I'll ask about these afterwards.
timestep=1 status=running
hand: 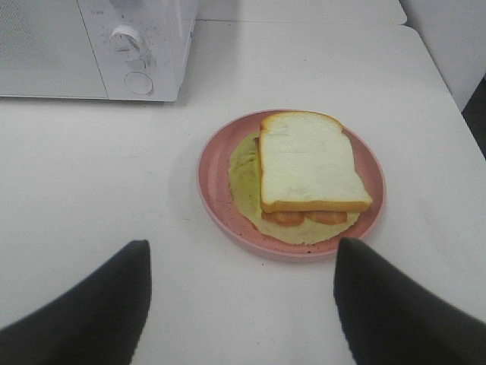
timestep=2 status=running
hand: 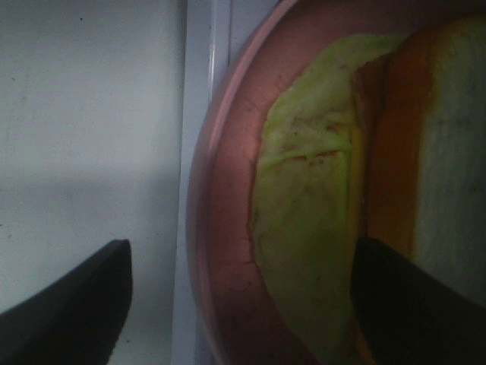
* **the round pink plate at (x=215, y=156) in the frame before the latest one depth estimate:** 46.1 cm.
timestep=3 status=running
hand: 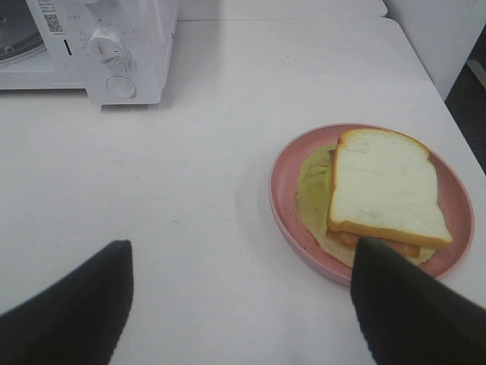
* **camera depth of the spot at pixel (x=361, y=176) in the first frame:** 44.5 cm.
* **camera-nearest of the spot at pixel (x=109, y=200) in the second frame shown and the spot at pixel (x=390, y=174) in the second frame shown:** The spot at pixel (x=390, y=174) in the second frame shown.
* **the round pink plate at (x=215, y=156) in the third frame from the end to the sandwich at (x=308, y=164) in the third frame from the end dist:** 11.9 cm.
